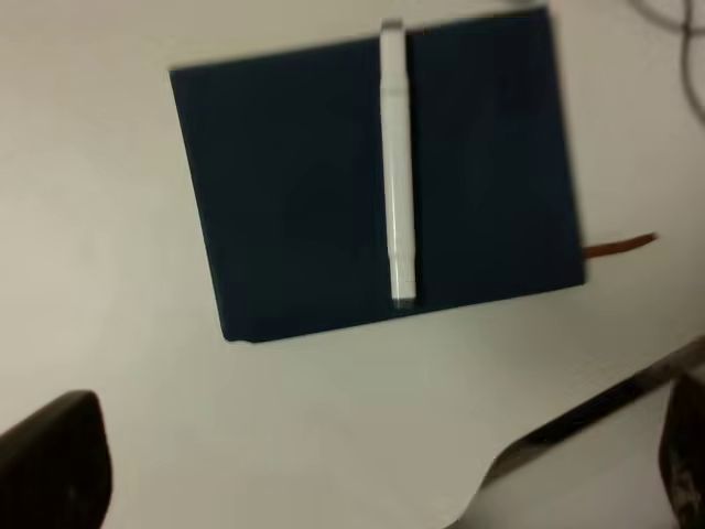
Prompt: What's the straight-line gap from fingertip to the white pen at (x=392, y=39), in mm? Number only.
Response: 296

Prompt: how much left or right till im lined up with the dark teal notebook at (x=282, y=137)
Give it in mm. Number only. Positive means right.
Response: -45

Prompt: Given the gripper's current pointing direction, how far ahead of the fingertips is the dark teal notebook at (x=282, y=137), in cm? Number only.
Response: 27.6

